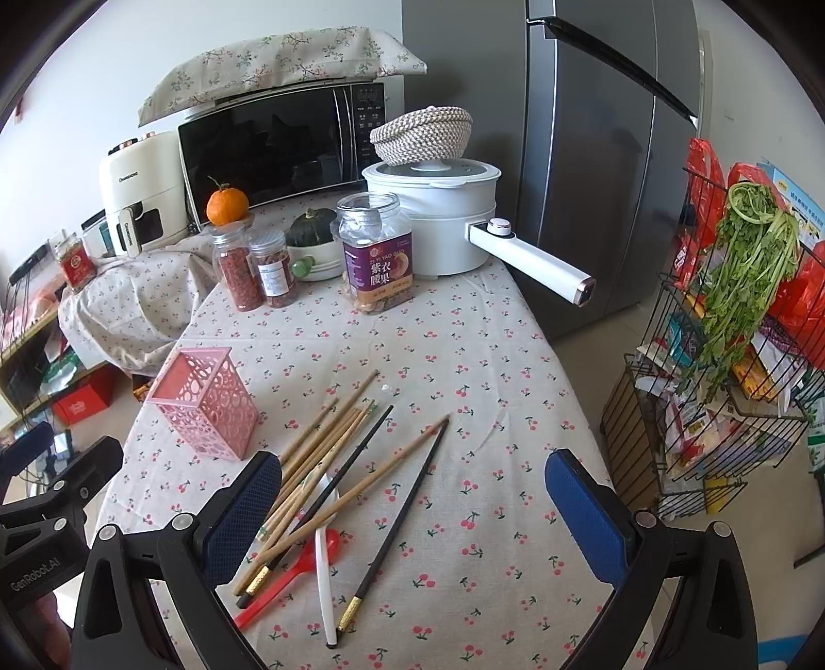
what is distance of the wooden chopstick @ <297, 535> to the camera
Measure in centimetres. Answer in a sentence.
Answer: It's 22.3 cm away.
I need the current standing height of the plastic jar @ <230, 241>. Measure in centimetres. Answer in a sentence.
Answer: Its top is 15.3 cm up.
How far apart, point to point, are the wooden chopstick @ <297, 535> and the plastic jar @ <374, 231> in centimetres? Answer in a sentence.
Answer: It comes to 35.7 cm.
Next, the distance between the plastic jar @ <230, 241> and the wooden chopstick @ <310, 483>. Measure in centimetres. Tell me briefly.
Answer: Around 37.1 cm, point to point.
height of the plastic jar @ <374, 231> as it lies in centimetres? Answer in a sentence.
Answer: It's 16.2 cm tall.
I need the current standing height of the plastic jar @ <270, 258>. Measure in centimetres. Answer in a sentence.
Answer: I'd say 12.5 cm.
